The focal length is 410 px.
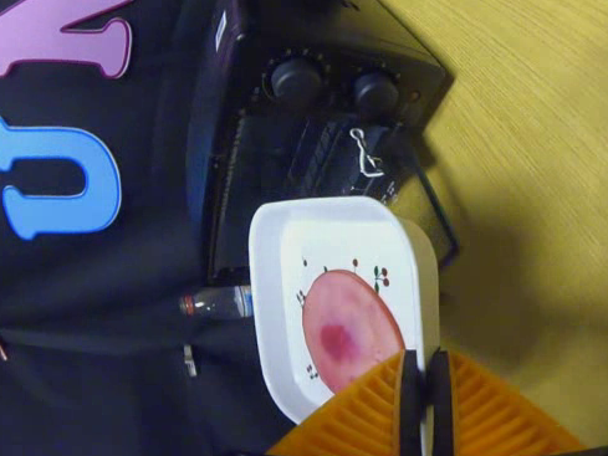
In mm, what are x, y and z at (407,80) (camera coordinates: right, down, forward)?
(77, -135, 295)

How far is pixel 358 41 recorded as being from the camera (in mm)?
274

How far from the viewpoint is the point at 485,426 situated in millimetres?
87

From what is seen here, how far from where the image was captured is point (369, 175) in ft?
1.203

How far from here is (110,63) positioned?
60.0cm

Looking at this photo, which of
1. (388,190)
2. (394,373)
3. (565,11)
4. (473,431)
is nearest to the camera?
(473,431)

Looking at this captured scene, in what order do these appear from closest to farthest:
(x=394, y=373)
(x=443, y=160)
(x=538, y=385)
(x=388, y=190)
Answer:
(x=394, y=373) < (x=538, y=385) < (x=443, y=160) < (x=388, y=190)

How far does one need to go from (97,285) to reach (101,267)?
57mm

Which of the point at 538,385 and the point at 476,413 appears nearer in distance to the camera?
the point at 476,413

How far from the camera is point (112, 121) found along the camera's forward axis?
69.3 centimetres

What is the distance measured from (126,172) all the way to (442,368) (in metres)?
0.811

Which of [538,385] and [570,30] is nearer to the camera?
[570,30]

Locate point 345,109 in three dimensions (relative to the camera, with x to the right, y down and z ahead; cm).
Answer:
(2.9, -10.4, 30.3)

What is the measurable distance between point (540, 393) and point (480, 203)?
0.199m

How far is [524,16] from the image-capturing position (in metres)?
0.236

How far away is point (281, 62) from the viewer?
0.865 ft

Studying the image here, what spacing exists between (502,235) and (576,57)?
170 mm

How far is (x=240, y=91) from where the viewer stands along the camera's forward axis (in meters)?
0.278

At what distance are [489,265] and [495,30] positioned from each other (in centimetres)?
23.0

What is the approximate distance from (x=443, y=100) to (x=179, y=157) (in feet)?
1.965

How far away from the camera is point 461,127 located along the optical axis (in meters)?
0.320

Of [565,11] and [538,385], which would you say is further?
[538,385]

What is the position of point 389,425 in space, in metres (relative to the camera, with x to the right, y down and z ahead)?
(0.019, 0.062, 0.098)
